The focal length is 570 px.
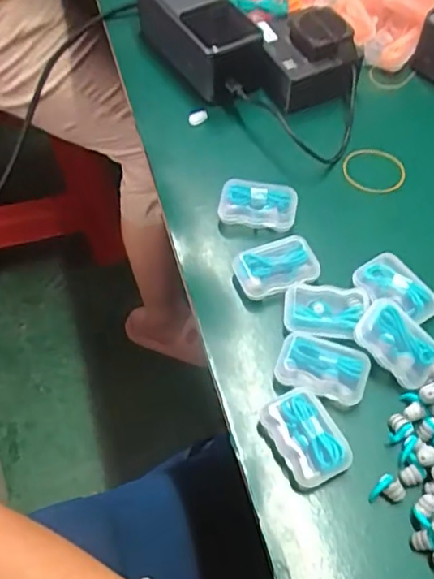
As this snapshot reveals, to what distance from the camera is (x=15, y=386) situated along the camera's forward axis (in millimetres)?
1128

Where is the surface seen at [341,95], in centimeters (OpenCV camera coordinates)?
(10.4, -15.9, 49.0)

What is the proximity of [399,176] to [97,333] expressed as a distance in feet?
2.92

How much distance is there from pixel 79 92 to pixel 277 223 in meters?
0.54

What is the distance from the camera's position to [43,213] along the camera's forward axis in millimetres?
1199

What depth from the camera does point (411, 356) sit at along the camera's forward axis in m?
0.35

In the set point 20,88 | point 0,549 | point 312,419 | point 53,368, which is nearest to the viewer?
point 0,549

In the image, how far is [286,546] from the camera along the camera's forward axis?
0.30 metres

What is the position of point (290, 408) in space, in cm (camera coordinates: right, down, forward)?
(4.3, 7.0, 33.0)

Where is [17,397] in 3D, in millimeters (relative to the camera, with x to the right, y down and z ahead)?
(-391, 213, 1118)

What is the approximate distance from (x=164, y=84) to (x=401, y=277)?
0.27 m

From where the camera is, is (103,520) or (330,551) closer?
(330,551)

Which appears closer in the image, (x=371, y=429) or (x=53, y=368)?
(x=371, y=429)

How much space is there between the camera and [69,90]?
81.8cm

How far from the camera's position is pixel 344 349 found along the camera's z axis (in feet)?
1.15

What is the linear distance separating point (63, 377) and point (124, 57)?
2.568 feet

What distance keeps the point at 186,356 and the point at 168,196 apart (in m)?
0.75

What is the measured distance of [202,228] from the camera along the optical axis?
427 mm

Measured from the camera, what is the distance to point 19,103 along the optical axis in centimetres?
89.2

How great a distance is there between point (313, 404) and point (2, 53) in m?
0.69

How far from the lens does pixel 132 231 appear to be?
963 mm

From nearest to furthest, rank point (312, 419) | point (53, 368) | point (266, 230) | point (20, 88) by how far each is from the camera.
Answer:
point (312, 419), point (266, 230), point (20, 88), point (53, 368)

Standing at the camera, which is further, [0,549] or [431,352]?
[431,352]
